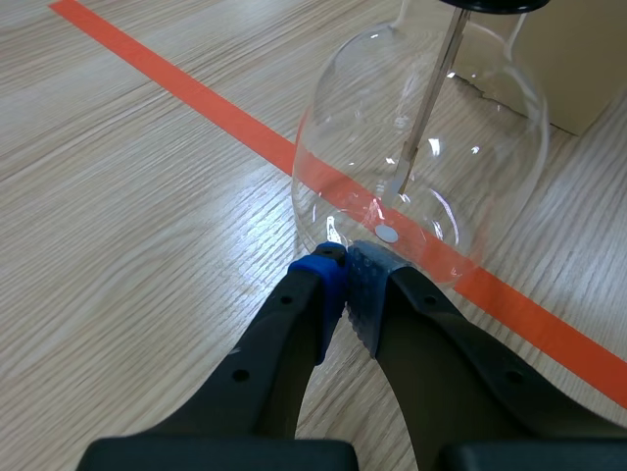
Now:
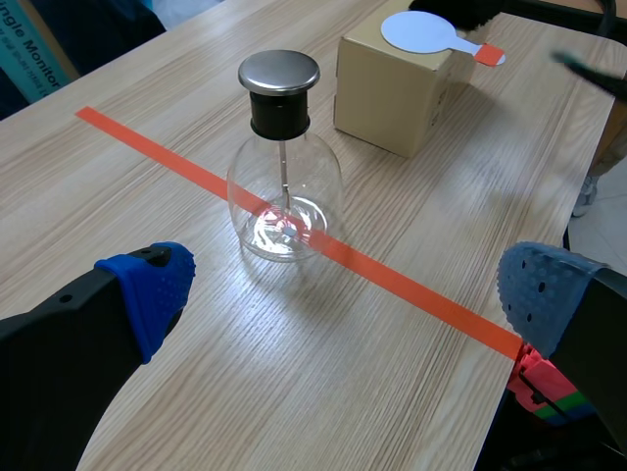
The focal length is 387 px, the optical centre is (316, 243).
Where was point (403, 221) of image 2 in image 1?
[584, 241]
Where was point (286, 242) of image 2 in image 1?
hidden
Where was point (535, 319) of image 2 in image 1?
on the gripper
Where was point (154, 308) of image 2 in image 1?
on the gripper
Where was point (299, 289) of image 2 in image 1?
hidden
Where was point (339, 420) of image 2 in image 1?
out of view
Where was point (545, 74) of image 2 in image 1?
out of view
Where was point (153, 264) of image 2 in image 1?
on the gripper
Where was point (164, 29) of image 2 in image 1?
out of view
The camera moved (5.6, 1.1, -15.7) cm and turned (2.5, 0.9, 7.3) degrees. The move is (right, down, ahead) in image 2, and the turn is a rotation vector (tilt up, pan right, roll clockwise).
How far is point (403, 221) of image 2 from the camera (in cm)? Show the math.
Match in image 1: (584, 241)
Lens distortion: small
With the camera's turn undone = (584, 241) rotated by (-2.5, -0.9, -7.3) degrees = (573, 225)
Parallax in x = 573 − 403 = 170 px
Pixels from centre = 573 − 316 = 257 px
Depth = (focal length × move right − pixels from centre × move ahead) ÷ parallax = (387 × 5.6 − 257 × (-15.7)) ÷ 170 = (2167.2 − (-4034.9)) ÷ 170 = 6202.1 ÷ 170 = 36.5 cm
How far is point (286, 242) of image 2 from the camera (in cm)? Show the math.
Match in image 1: hidden, so can't triangulate
Estimated depth ≈ 30.7 cm
